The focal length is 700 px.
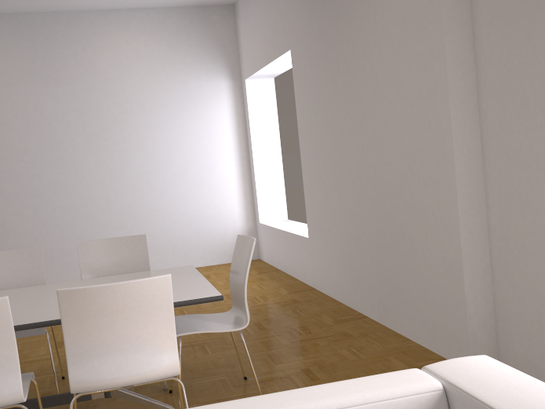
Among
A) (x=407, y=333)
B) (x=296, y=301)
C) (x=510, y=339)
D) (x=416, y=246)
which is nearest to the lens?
(x=510, y=339)

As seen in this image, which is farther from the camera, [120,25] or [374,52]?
[120,25]

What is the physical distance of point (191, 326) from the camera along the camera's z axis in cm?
393

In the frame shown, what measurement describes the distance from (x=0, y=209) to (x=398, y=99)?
6.06 metres

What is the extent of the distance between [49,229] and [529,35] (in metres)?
7.04

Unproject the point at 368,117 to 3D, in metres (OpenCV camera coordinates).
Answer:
(0.72, -0.66, 5.24)

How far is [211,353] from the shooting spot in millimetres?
5107

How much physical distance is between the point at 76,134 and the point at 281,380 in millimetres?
5755

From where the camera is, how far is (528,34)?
11.5 feet

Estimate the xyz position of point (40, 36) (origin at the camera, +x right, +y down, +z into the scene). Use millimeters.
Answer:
(-2946, -2132, 8912)

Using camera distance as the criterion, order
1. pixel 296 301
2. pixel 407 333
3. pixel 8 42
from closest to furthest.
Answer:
pixel 407 333 < pixel 296 301 < pixel 8 42

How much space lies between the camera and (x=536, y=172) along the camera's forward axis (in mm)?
3561

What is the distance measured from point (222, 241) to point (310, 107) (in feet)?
11.3

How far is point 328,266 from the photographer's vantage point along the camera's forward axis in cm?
664

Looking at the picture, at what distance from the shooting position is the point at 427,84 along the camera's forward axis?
4.24 metres

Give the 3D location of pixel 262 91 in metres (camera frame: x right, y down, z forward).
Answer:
(-0.14, -1.52, 9.38)

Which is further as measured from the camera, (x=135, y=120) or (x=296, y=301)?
(x=135, y=120)

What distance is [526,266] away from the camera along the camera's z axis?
374cm

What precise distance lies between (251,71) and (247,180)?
1538 mm

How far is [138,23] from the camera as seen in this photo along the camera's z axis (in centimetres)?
918

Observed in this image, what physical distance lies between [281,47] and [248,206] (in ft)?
9.37

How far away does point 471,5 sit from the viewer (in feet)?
13.1

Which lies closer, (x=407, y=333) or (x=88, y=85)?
(x=407, y=333)
